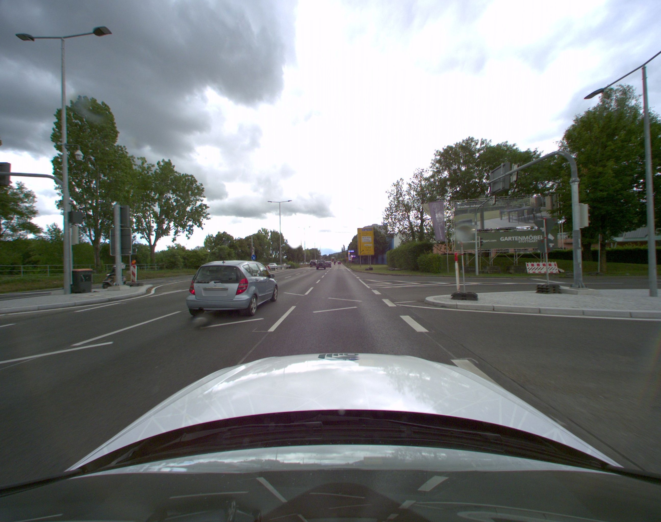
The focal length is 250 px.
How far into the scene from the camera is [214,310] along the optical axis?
5.71 metres

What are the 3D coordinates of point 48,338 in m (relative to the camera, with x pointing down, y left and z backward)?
(1.65, 6.11, -5.26)

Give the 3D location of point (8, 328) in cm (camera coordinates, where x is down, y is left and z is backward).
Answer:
(167, 796, -602)

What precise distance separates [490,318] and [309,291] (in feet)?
26.7

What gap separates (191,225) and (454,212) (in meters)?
47.4

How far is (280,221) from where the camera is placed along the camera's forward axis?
41.1 metres

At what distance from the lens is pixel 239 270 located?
21.3ft

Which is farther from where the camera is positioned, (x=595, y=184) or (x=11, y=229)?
(x=11, y=229)

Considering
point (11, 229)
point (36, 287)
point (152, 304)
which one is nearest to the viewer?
point (152, 304)

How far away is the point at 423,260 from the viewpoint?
83.5ft

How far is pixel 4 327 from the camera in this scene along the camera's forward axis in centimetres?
602

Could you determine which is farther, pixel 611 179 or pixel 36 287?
pixel 36 287

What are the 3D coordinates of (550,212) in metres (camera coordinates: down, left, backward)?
(-3.82, -17.71, -20.29)

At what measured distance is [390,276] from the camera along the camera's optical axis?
24.0 m

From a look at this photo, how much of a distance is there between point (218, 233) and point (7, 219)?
4751cm

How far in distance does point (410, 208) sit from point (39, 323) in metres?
39.6

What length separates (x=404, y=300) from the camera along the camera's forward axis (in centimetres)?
962

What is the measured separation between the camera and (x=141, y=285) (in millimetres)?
15072

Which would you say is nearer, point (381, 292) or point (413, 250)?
point (381, 292)

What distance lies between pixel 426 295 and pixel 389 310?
12.2 feet

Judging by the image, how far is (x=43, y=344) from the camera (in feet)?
15.9

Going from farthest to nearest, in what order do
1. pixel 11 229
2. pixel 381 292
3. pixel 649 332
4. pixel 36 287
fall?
pixel 11 229, pixel 36 287, pixel 381 292, pixel 649 332

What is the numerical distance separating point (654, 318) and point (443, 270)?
16.6 meters
